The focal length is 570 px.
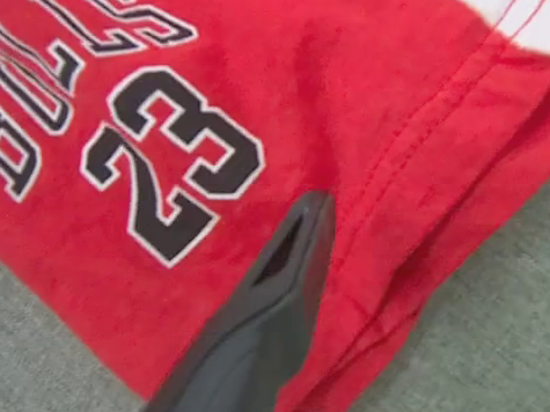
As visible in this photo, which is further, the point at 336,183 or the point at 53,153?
the point at 53,153

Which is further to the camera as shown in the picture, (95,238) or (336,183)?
(95,238)

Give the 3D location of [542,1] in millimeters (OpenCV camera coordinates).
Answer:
(55, -43, 107)

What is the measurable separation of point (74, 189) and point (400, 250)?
0.255ft

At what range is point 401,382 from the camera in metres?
0.139

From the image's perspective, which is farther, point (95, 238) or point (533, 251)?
point (95, 238)

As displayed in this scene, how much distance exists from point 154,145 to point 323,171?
3.9 cm

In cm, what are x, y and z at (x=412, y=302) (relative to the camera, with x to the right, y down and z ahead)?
(3.1, 2.3, 13.2)

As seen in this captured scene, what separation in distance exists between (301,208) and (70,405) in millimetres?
101

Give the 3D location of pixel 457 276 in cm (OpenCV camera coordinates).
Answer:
(4.2, 1.7, 13.3)

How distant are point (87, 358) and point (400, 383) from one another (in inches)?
3.16

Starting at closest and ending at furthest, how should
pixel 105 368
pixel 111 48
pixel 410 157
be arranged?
pixel 410 157 → pixel 111 48 → pixel 105 368

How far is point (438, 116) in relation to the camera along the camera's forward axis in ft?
0.387

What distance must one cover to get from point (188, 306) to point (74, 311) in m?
0.031

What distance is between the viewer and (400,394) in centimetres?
13.9

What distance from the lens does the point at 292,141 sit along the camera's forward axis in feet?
0.440

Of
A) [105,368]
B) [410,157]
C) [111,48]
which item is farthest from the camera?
[105,368]

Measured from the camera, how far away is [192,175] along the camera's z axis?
5.50 inches

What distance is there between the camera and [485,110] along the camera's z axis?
116mm

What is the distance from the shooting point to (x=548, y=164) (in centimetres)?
11.7

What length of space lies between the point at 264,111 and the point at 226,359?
7.0 centimetres

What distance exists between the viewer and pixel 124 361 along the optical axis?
0.505 feet

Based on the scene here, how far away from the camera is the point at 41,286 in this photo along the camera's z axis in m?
0.162
